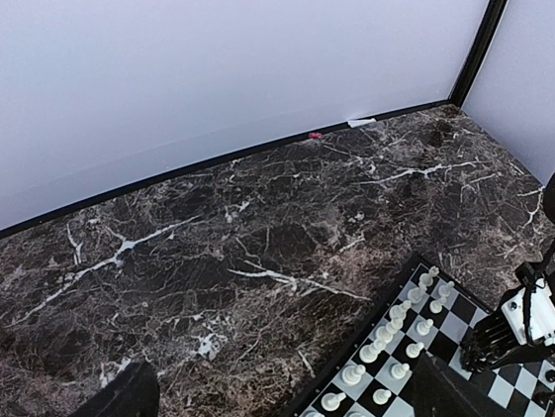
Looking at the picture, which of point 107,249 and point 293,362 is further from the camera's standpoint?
point 107,249

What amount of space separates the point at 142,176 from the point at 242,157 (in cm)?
15.6

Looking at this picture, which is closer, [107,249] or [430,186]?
[107,249]

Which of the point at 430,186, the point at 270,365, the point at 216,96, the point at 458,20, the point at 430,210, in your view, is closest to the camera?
the point at 270,365

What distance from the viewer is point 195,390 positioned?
0.296 metres

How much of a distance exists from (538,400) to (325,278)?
0.317 metres

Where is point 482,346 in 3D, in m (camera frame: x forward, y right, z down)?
(0.210, 0.154, 0.104)

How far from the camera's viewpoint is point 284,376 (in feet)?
1.036

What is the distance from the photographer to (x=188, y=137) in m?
0.480

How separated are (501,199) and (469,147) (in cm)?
14.2

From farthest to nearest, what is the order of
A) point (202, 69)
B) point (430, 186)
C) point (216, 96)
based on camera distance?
1. point (430, 186)
2. point (216, 96)
3. point (202, 69)

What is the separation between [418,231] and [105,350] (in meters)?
0.426

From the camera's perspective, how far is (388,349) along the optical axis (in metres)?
0.325

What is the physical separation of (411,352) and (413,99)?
1.874 ft

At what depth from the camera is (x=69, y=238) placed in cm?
38.7

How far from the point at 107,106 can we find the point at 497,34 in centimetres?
81.2

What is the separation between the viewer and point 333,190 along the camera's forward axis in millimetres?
488

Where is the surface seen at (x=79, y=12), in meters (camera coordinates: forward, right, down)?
(0.276, -0.210, -0.206)

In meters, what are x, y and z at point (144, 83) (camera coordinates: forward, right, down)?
(0.383, -0.165, -0.155)

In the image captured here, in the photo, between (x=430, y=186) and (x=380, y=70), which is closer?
(x=430, y=186)

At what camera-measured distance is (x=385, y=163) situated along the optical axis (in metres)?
0.539

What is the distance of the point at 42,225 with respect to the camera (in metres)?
0.392

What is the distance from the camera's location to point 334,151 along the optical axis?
0.544 m
